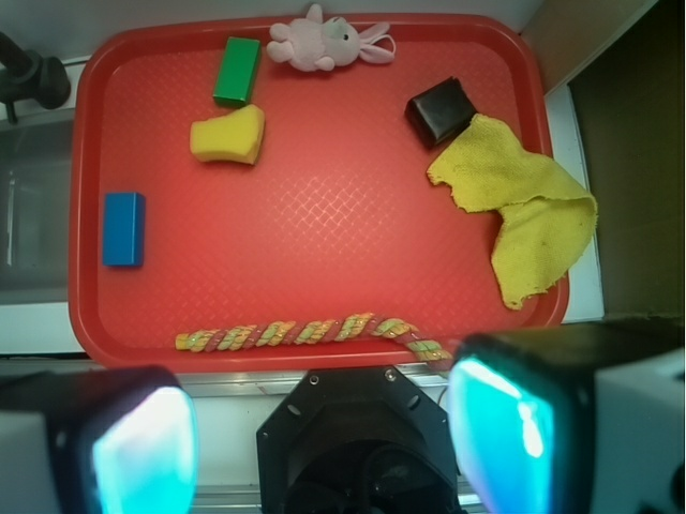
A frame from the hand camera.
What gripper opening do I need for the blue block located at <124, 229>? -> around 1.4 inches
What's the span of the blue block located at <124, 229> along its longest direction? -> around 2.5 inches
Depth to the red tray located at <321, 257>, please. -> around 12.0 inches
